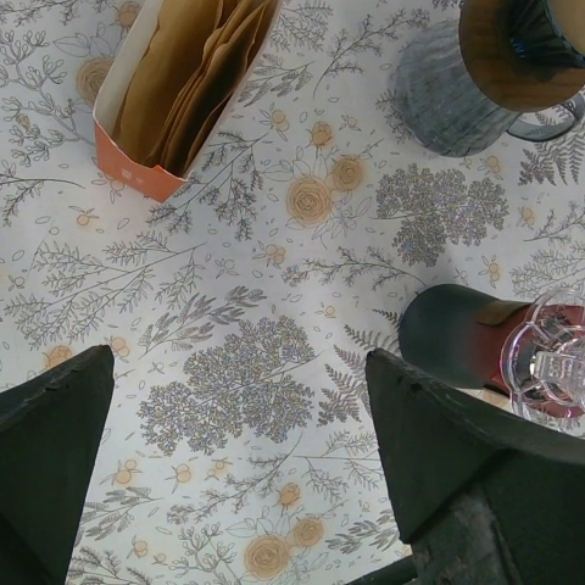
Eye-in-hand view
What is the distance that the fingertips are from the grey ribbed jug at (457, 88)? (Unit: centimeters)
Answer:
~29.2 cm
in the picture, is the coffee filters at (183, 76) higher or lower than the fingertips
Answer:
higher
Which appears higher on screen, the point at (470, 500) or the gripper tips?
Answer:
the gripper tips
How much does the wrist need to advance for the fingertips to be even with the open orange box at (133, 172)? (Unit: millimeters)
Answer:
~180 mm
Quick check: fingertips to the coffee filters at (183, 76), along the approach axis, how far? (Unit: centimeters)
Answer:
~20.8 cm
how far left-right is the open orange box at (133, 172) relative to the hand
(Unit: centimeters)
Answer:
left by 7.1 cm
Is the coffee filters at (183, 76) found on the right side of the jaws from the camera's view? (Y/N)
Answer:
N
